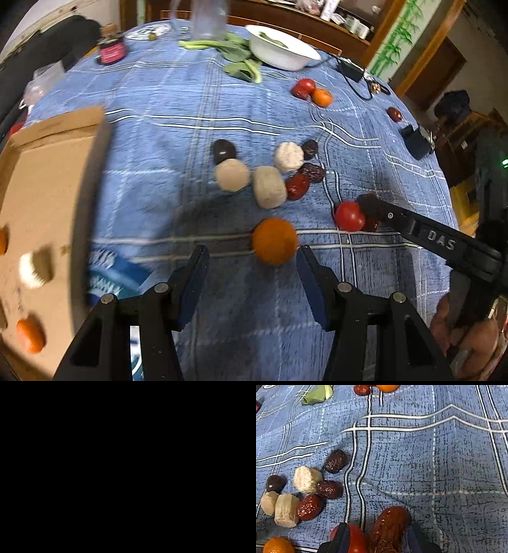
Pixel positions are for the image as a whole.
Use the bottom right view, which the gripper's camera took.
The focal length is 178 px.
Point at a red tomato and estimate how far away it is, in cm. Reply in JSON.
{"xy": [355, 541], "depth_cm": 12.7}
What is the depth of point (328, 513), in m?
0.175
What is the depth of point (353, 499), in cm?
17.1
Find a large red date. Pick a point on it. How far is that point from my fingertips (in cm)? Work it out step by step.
Where the fingertips would meet: pixel (379, 530), depth: about 12.9 cm
Large red date: pixel (388, 533), depth: about 12.3 cm
Ahead = object depth - fingertip depth = 12.3 - 12.9 = -0.6 cm
Right of the fingertips: about 0.7 cm
Down from the fingertips: about 0.1 cm
Straight-line distance = sqrt(ahead^2 + right^2 + down^2) = sqrt((-0.6)^2 + 0.7^2 + 0.1^2) = 0.9 cm
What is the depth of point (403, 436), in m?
0.184
